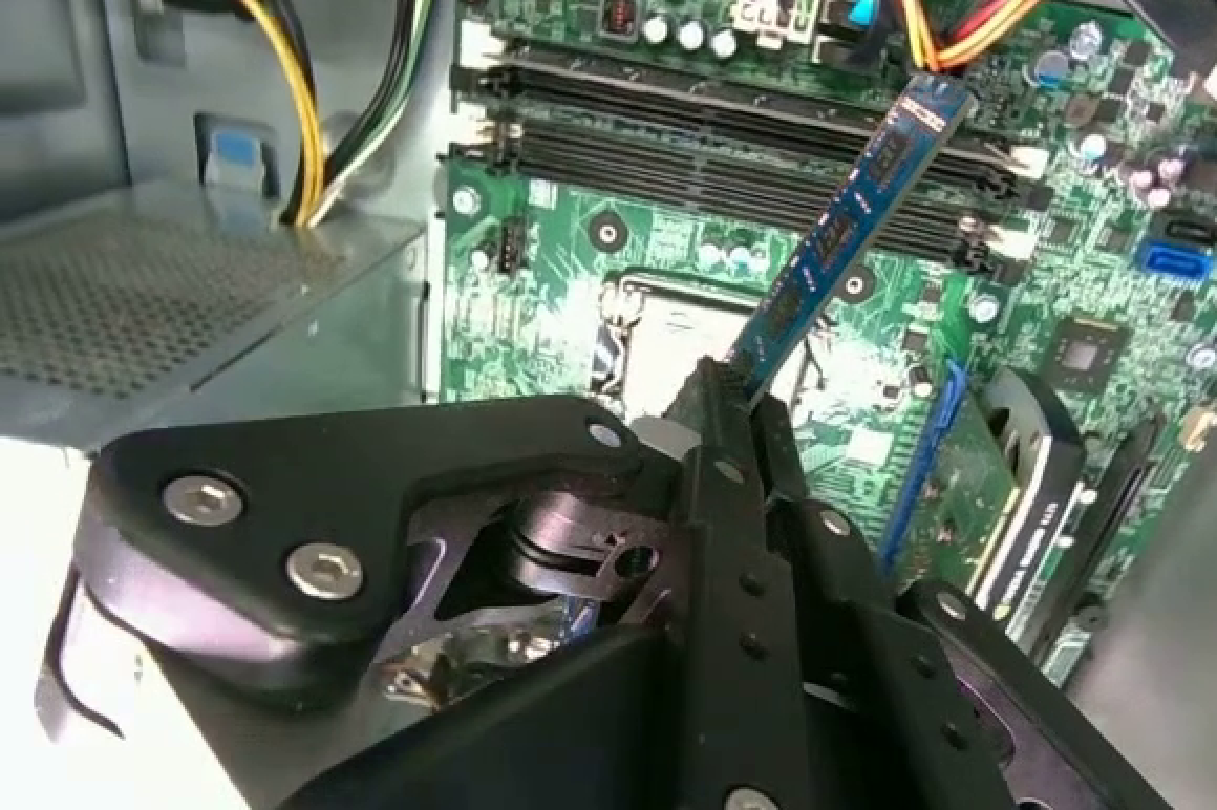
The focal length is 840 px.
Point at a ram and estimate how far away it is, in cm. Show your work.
Location: (848, 227)
Edge pixels: (738, 369), (952, 78)
Apparent size = sqrt((952 - 738)^2 + (369 - 78)^2) = 361 px
Physical size ≈ 6.4 cm
Depth = focal length * physical size / apparent size = 840 * 6.4 / 361 = 14.9 cm
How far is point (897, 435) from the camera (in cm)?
27.0
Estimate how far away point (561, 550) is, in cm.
11.4
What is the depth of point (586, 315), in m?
0.262
